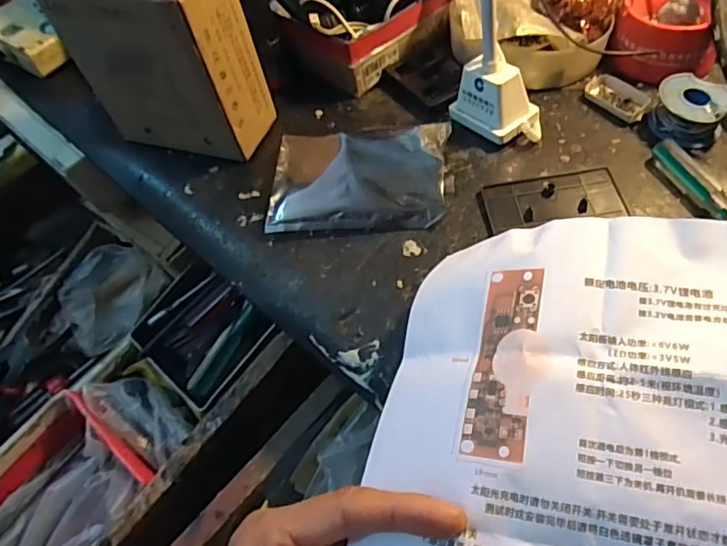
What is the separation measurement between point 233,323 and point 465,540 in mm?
286

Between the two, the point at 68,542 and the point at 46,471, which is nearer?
the point at 68,542

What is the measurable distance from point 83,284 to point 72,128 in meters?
0.141

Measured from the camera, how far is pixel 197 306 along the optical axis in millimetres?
477

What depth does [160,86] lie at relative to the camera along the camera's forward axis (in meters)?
0.375

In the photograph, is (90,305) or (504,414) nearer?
(504,414)

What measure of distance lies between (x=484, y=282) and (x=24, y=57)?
18.66 inches

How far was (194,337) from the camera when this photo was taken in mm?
466

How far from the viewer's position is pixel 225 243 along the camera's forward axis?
392 millimetres

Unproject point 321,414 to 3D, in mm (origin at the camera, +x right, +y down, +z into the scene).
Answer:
(-26, 96, 384)

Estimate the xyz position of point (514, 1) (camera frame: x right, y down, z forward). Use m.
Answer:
(0.120, -0.214, 0.394)

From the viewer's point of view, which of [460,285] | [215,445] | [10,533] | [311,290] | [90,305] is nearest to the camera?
[460,285]

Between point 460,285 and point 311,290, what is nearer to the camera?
point 460,285

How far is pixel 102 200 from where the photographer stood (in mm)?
484

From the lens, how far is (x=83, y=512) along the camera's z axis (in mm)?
426

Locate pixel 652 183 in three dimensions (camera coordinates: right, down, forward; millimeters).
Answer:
(205, -64, 351)

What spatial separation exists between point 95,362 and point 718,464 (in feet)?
1.637

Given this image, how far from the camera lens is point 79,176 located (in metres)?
0.459

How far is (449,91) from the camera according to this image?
1.360 ft

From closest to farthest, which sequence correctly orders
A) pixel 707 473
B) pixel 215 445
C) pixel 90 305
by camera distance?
pixel 707 473 → pixel 215 445 → pixel 90 305

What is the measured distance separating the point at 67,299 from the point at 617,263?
19.12 inches

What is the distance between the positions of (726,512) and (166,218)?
386mm

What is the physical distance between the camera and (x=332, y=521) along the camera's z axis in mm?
237
